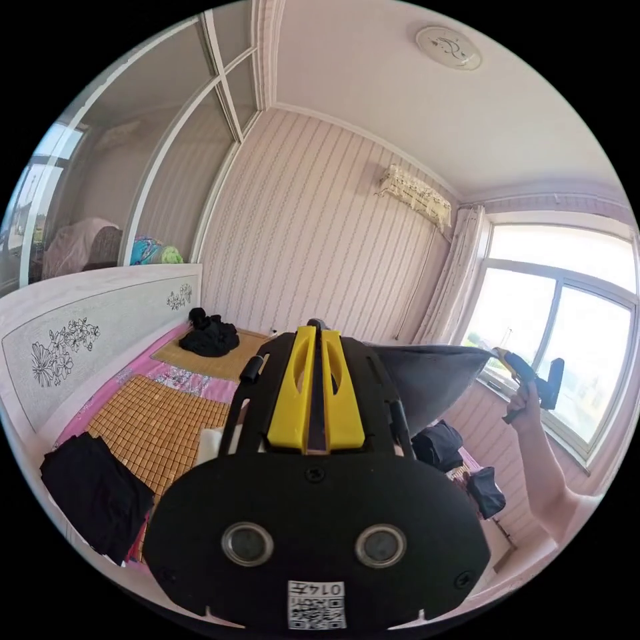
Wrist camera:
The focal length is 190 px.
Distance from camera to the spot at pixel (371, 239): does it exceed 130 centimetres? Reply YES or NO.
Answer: YES
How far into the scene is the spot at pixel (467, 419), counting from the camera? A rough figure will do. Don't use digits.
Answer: One hundred fifty-two centimetres
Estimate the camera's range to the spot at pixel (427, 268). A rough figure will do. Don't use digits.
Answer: Two hundred centimetres
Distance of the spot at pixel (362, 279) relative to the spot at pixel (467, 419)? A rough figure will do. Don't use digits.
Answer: One hundred ninety-one centimetres
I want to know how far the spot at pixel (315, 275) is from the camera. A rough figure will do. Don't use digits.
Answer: One hundred seventy-three centimetres
